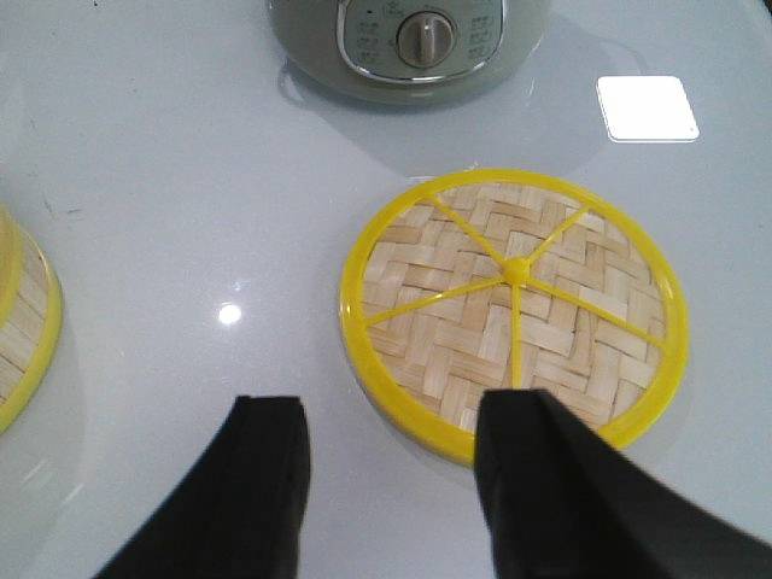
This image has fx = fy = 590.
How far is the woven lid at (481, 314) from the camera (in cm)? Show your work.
Physical span ≈ 21.8 cm
Edge pixels: (344, 330), (679, 293)
Apparent span = √((679 − 344)² + (330 − 293)²) = 337 px
Depth = focal length × physical span / apparent span = 590 × 21.8 / 337 = 38.2 cm
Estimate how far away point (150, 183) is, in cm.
46.5
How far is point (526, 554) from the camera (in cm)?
7.6
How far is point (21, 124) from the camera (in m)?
0.500
